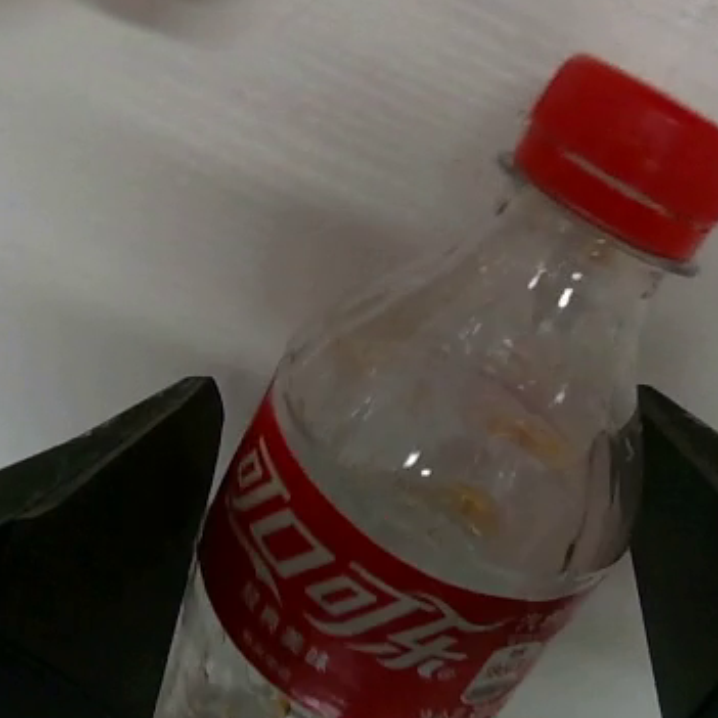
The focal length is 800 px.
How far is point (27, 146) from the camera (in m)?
0.15
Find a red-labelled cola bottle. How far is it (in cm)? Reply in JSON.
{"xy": [469, 489], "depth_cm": 10.5}
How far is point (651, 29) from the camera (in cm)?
13.2
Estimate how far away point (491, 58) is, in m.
0.14
